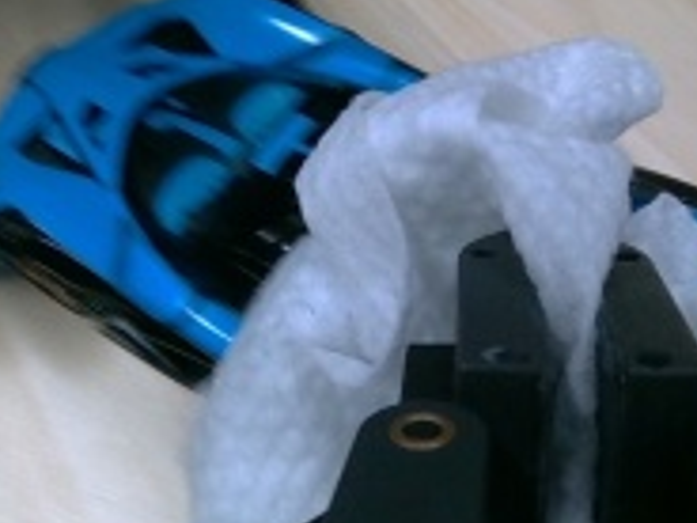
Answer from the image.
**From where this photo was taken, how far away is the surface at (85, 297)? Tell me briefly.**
Roughly 13.4 centimetres from the viewpoint.

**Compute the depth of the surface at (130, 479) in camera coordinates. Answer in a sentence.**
I'd estimate 13.8 centimetres.

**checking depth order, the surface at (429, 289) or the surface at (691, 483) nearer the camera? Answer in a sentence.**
The nearer one is the surface at (691, 483).

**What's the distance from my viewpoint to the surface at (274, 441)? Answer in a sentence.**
It's about 9.7 centimetres away.

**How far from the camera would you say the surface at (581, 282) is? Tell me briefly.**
Looks like 8.8 centimetres.

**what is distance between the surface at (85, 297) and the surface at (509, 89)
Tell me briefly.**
Approximately 7.5 centimetres.

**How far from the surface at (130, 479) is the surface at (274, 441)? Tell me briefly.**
Around 5.1 centimetres.

